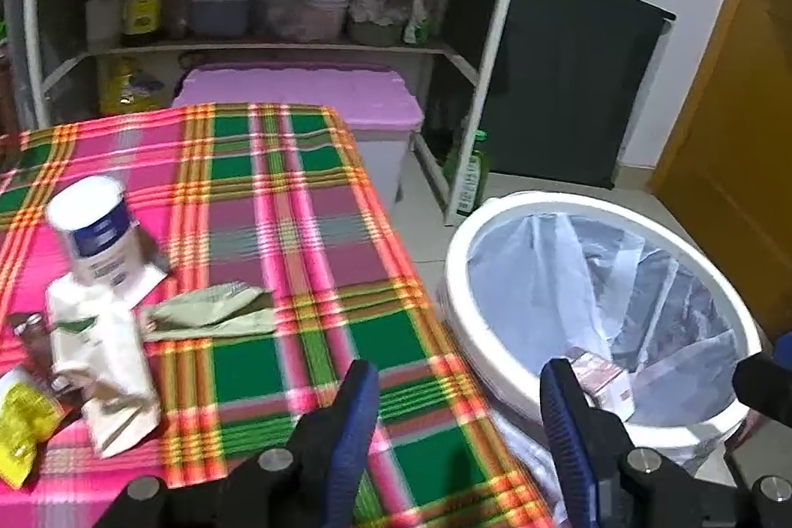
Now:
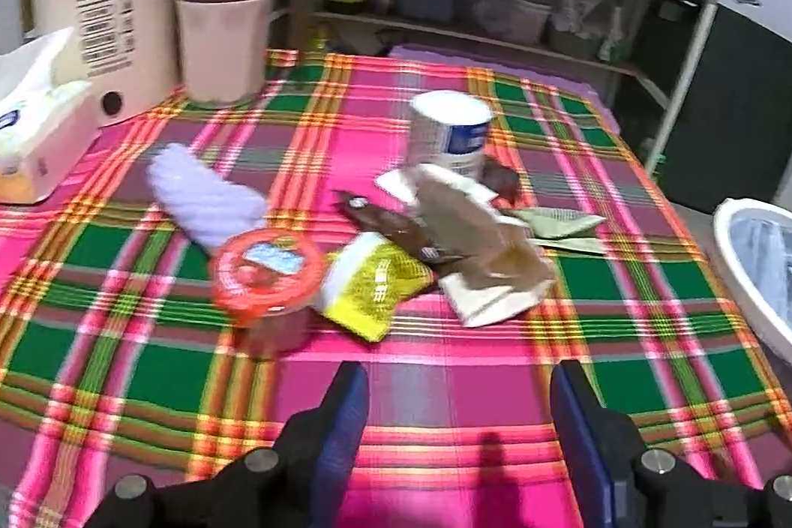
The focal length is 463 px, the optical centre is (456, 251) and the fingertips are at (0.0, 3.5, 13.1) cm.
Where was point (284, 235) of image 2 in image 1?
out of view
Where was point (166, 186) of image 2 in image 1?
out of view
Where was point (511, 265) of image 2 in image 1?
[111, 395]
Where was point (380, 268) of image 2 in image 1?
[11, 414]
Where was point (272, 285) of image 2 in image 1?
out of view
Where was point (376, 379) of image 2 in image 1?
[34, 520]
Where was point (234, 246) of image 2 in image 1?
out of view
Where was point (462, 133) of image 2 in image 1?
[87, 234]
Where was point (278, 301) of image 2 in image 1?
out of view
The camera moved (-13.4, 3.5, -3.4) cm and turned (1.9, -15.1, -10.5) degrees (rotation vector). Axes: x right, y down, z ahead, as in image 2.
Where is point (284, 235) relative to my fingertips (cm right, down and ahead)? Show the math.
Match in image 1: out of view, so can't triangulate
Depth by eye ~ 17.9 cm
Right of the camera ~ -7.0 cm
Down from the camera ~ -0.7 cm
Offset = (right, down, depth) - fingertips = (-7.0, -0.7, 17.9) - (0.0, 3.5, 13.1) = (-7.0, -4.2, 4.8) cm
Between the fingers? no
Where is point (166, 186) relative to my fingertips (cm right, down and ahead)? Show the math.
Match in image 1: out of view, so can't triangulate
Depth by eye ~ 21.6 cm
Right of the camera ~ -15.9 cm
Down from the camera ~ -3.6 cm
Offset = (right, down, depth) - fingertips = (-15.9, -3.6, 21.6) - (0.0, 3.5, 13.1) = (-15.9, -7.1, 8.5) cm
Between the fingers? no
